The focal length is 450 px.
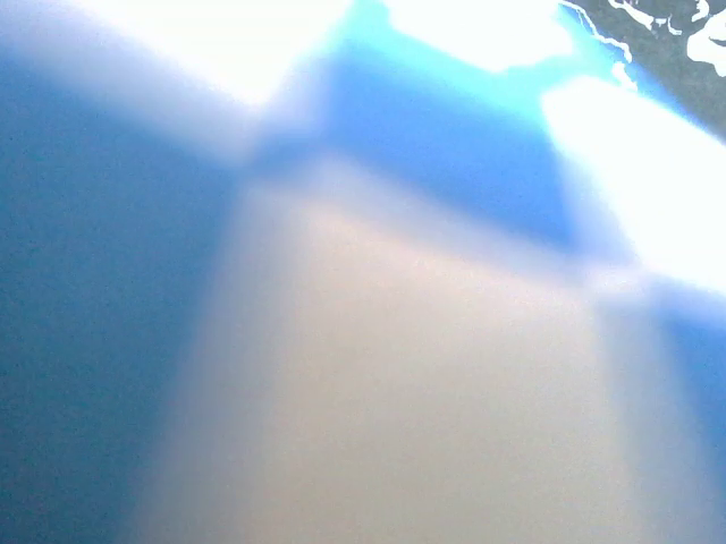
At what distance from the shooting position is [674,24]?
0.851 ft

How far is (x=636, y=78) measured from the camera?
25.8 cm
